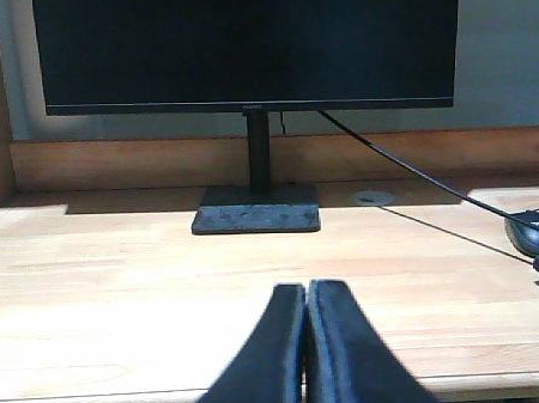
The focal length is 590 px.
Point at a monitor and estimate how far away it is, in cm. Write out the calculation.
Position in the image: (243, 6)
Edge pixels: (41, 71), (454, 71)
Size in pixels = 454 − 41 = 413 px
True size ≈ 55.7 cm
Distance from the camera = focal length × true size / size in pixels = 590 × 55.7 / 413 = 79.6 cm
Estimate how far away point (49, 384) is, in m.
0.490
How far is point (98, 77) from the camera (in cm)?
79.3
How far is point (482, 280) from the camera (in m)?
0.666
